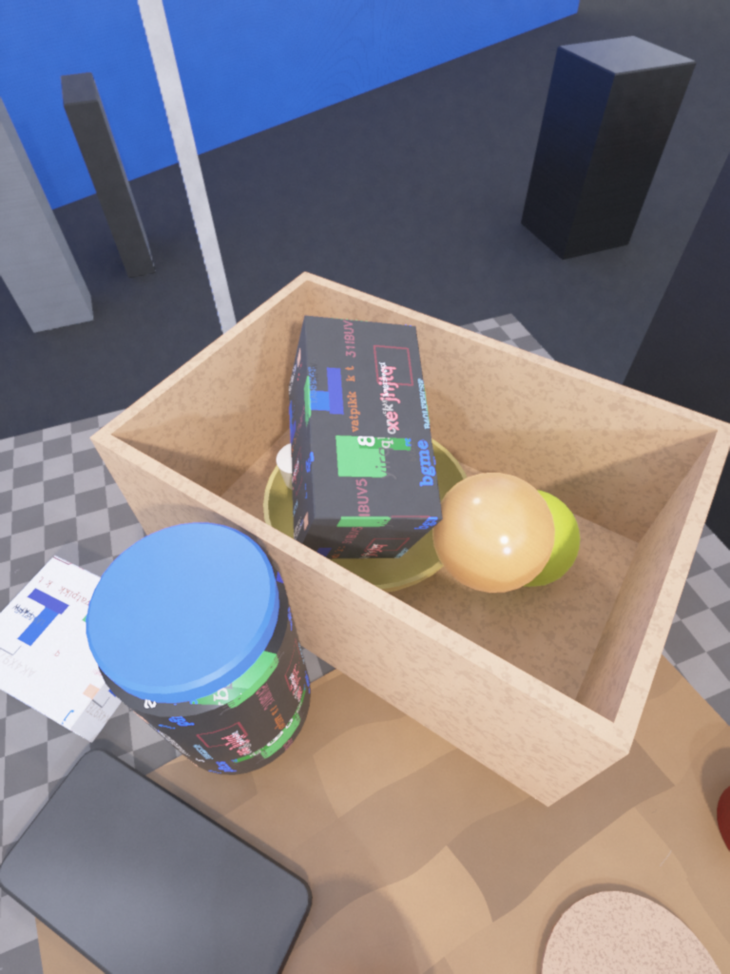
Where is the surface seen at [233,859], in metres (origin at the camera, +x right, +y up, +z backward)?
(-0.067, -0.188, -0.279)

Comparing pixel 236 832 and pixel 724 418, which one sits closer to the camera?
pixel 236 832

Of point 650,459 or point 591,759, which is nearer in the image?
point 591,759

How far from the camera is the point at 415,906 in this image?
0.273 m

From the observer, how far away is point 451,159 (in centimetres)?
232.9

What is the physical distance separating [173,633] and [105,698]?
142mm

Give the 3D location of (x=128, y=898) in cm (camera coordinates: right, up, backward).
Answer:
(-11.6, -20.1, -27.0)

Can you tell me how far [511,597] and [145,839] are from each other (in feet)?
0.832

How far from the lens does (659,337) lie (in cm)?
68.6

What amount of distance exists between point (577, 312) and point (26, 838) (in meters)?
1.731

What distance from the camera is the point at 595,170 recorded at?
1.614 meters

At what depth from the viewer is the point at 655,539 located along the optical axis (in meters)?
0.331

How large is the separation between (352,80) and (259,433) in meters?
3.056

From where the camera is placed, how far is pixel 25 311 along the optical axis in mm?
1560

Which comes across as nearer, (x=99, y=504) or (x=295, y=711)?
(x=295, y=711)

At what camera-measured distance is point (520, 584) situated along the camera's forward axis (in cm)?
29.3

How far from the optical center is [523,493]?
0.287 m

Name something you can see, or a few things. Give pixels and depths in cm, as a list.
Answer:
- ball [494, 533]: 27.7 cm
- jar [202, 646]: 21.6 cm
